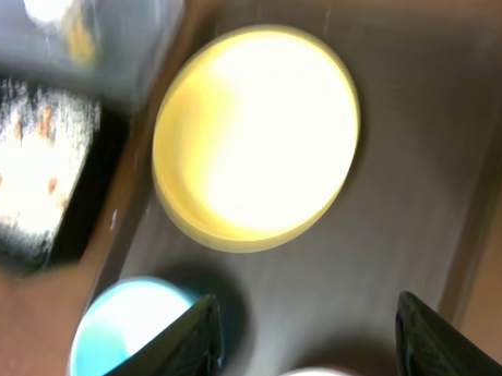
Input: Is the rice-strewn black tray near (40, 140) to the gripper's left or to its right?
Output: Left.
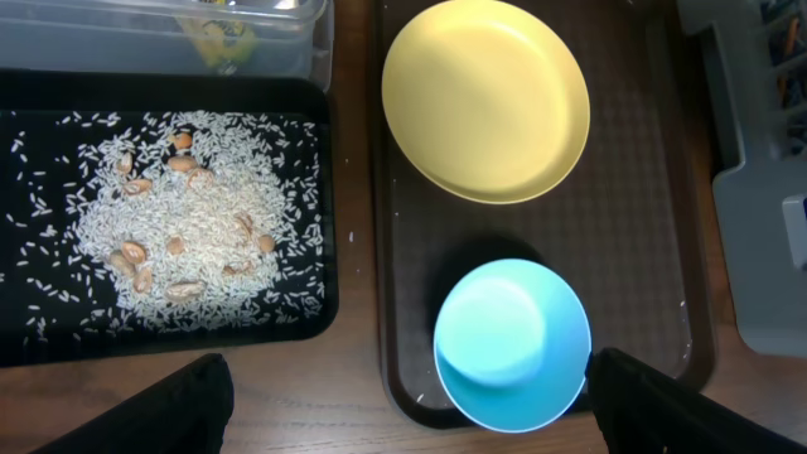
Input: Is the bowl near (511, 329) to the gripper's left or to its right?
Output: Right.
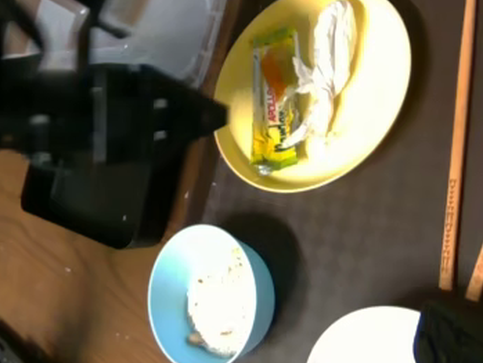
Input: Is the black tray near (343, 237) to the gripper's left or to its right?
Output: Right.
